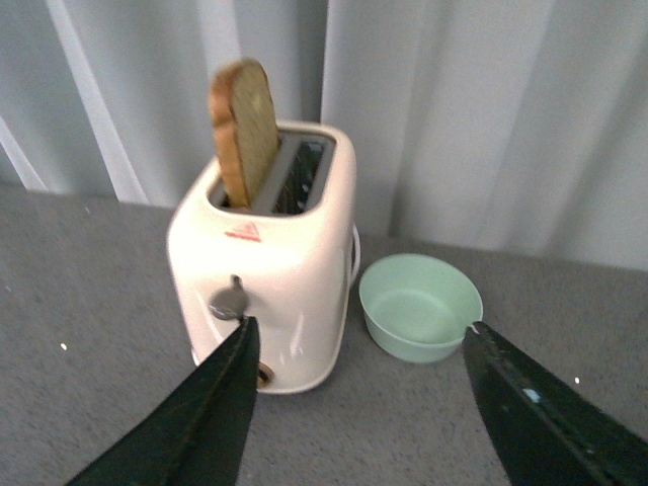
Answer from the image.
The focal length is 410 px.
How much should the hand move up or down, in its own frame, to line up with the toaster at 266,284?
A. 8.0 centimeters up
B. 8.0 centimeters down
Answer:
B
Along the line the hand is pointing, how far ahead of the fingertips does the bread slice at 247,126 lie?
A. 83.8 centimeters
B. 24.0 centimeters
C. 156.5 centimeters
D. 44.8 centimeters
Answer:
B
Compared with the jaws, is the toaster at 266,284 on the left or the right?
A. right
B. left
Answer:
B
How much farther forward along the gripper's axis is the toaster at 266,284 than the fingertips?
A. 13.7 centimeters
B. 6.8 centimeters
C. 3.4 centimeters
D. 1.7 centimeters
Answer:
A
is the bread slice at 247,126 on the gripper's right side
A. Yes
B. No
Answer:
B
